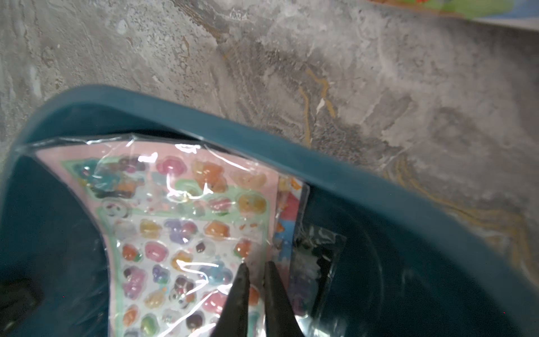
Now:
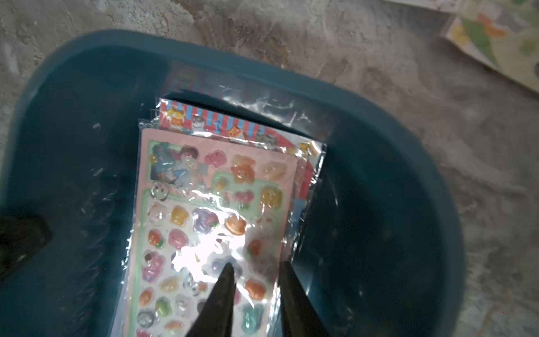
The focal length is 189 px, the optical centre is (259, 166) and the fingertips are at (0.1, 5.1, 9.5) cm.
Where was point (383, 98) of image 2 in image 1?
[463, 149]
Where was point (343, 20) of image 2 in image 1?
[406, 45]
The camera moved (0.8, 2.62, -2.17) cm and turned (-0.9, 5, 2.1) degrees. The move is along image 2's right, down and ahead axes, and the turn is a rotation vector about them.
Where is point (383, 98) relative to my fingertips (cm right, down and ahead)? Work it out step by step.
In image 1: (463, 149)
Lens distortion: small
Corrected for the turn = (463, 149) rotated by (0.9, -5, -2.1) degrees = (430, 141)
Shift in x = 430 - 383 = 47 px
Pixels from centre = 430 - 259 = 171 px
Depth = (focal length * move right - pixels from centre * move ahead) / shift = (189 * 0.8 - 171 * (-2.17)) / 47 = (151.2 - (-371.07)) / 47 = 522.27 / 47 = 11.1 cm
Right of the camera: about 7.4 cm
Down from the camera: about -3.7 cm
Offset = (right, down, depth) - fingertips = (7.4, -3.7, 11.1) - (0.1, 5.1, 9.5) = (7.3, -8.8, 1.6) cm
Between the fingers? no
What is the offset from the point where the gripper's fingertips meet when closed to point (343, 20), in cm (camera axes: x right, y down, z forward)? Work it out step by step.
In image 1: (406, 45)
Lens distortion: small
Corrected for the turn = (406, 45) rotated by (0.9, -5, -2.1) degrees = (378, 43)
Shift in x = 378 - 343 = 35 px
Pixels from centre = 378 - 259 = 119 px
Depth = (focal length * move right - pixels from centre * move ahead) / shift = (189 * 0.8 - 119 * (-2.17)) / 35 = (151.2 - (-258.23)) / 35 = 409.43 / 35 = 11.7 cm
Right of the camera: about 5.3 cm
Down from the camera: about -8.5 cm
Offset = (right, down, depth) - fingertips = (5.3, -8.5, 11.7) - (0.1, 5.1, 9.5) = (5.2, -13.6, 2.2) cm
Between the fingers? no
